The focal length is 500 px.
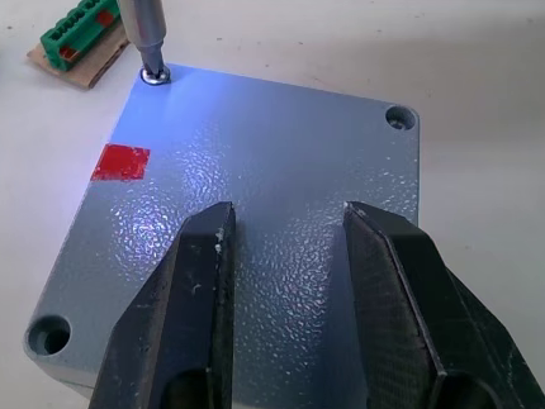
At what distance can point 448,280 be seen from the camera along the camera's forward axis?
0.237 ft

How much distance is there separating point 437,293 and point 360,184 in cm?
4.9

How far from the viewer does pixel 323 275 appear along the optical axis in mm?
103

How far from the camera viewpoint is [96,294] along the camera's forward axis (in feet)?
0.32

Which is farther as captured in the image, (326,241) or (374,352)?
(326,241)

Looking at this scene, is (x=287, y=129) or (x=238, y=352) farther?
(x=287, y=129)

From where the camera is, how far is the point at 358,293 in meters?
0.09

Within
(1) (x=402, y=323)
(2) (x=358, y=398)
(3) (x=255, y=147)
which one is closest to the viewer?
(1) (x=402, y=323)

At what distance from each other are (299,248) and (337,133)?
1.31 inches

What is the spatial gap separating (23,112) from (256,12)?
104 millimetres

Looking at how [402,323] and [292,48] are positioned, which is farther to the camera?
[292,48]

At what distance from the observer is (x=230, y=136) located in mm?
125

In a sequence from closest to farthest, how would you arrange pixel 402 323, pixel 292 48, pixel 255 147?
pixel 402 323 → pixel 255 147 → pixel 292 48

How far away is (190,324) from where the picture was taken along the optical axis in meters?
0.06

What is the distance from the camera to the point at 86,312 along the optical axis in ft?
0.31

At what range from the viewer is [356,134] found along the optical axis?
0.12m

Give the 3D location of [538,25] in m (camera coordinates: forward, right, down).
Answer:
(0.222, 0.117, -0.079)

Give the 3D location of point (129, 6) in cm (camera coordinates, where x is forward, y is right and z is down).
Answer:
(11.1, -3.3, -4.6)

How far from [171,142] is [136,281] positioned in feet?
0.13

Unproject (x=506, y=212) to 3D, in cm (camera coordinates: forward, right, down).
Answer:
(16.9, 7.7, 0.2)

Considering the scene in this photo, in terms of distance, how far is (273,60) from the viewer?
0.20 metres

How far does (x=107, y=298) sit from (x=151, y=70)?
0.07 metres

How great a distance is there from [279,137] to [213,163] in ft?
0.06
